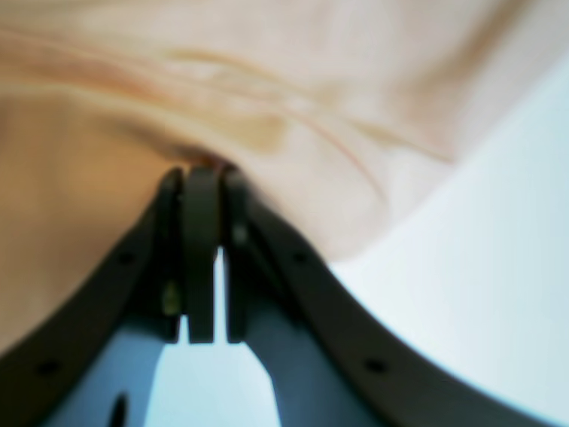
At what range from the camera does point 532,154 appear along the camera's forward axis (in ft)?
0.568

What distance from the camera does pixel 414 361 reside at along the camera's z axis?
6.3cm

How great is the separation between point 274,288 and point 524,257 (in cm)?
13.0

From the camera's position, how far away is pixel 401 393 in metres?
0.056

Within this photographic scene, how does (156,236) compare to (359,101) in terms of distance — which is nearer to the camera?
(156,236)

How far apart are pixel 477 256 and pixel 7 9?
0.606 feet

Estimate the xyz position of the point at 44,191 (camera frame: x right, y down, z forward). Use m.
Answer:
(-0.078, -0.007, 0.122)

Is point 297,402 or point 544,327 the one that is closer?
point 297,402

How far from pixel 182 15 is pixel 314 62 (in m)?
0.048

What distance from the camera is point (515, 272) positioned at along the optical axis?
0.567 ft

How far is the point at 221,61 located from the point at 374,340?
108 mm

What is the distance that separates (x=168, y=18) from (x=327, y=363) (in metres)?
0.122

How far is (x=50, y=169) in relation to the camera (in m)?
0.123

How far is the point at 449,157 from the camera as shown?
0.163m

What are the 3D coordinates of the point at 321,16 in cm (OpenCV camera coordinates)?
(1.2, -6.9, 14.9)

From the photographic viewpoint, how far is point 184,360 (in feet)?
0.450

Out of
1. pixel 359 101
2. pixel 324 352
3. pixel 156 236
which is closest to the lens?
pixel 324 352

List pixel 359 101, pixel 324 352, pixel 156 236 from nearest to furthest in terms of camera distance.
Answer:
pixel 324 352, pixel 156 236, pixel 359 101

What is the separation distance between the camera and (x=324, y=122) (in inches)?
5.81

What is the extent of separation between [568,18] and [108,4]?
169 mm

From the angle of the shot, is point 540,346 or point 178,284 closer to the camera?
point 178,284

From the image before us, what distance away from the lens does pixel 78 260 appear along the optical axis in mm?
125

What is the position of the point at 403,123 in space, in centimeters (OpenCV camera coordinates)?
(4.1, -3.2, 15.7)
